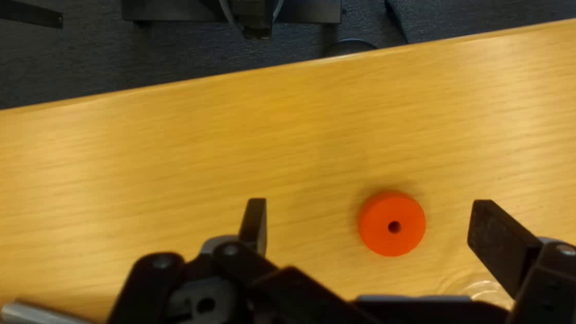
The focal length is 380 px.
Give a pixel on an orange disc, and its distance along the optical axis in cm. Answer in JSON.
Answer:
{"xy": [392, 224], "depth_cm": 21.1}

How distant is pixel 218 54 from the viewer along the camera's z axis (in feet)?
3.977

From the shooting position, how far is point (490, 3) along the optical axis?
1112 mm

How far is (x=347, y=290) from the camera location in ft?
0.744

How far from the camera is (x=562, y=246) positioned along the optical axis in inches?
4.47

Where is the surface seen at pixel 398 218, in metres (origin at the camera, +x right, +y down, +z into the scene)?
(0.060, 0.031, 0.205)

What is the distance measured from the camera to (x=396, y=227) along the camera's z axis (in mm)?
209

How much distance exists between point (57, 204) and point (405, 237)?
192 mm

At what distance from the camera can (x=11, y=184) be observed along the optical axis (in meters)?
0.209

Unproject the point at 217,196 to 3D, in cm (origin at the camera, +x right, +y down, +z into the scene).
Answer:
(-3.9, 1.9, 21.2)

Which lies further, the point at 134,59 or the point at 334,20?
the point at 134,59

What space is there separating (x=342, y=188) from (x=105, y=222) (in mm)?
134

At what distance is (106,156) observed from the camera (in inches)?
8.12

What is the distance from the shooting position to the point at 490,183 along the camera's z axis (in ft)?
0.697

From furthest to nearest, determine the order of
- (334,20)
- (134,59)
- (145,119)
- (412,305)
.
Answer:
(134,59), (334,20), (145,119), (412,305)

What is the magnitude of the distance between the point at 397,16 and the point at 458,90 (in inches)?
40.95

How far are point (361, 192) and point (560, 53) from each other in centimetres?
12.8

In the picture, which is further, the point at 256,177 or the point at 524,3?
the point at 524,3
